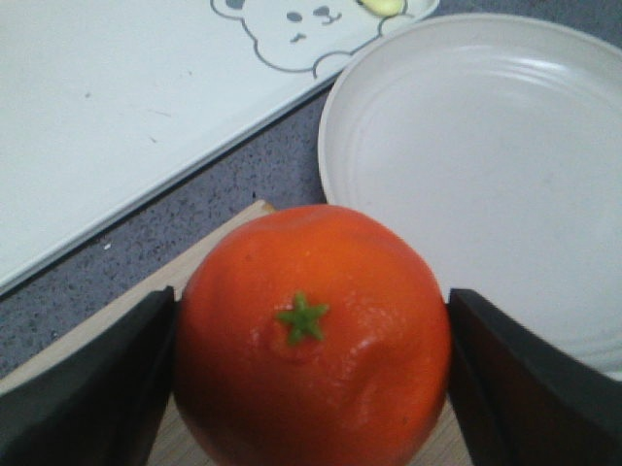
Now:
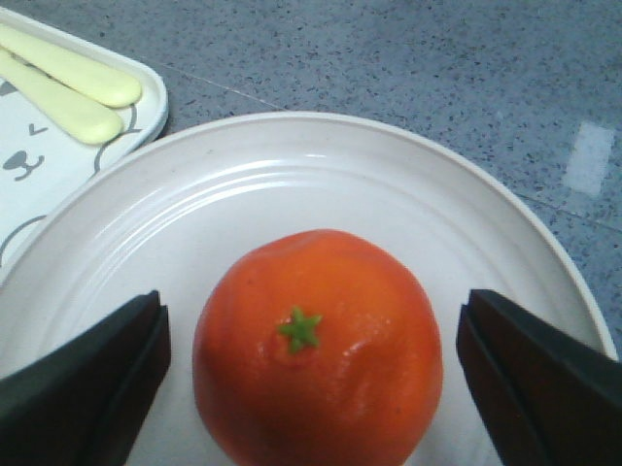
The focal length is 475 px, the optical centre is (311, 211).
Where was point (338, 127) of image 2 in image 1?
[579, 44]
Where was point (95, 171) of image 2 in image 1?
[378, 34]
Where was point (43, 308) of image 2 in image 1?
[359, 99]
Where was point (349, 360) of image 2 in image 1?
moved
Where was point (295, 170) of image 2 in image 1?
[533, 68]
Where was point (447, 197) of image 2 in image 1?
out of view
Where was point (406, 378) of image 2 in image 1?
moved
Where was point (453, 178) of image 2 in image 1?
out of view
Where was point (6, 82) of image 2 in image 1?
out of view
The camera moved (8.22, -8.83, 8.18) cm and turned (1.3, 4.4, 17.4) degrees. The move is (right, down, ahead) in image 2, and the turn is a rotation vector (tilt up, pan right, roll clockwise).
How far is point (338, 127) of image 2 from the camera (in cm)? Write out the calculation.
In image 1: (579, 44)
Lens distortion: small
Corrected for the turn = (579, 44) rotated by (-1.3, -4.4, -17.4) degrees = (474, -2)
Shift in x = 474 − 338 = 136 px
Pixels from centre = 474 − 311 = 163 px
Depth = (focal length × move right − pixels from centre × move ahead) ÷ shift = (475 × 8.22 − 163 × 8.18) ÷ 136 = (3904.5 − 1333.34) ÷ 136 = 2571.16 ÷ 136 = 18.9 cm
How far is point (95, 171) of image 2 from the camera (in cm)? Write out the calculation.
In image 1: (378, 34)
Lens distortion: small
Corrected for the turn = (378, 34) rotated by (-1.3, -4.4, -17.4) degrees = (288, 40)
Shift in x = 288 − 95 = 193 px
Pixels from centre = 288 − 311 = -23 px
Depth = (focal length × move right − pixels from centre × move ahead) ÷ shift = (475 × 8.22 − (-23) × 8.18) ÷ 193 = (3904.5 − (-188.14)) ÷ 193 = 4092.64 ÷ 193 = 21.2 cm
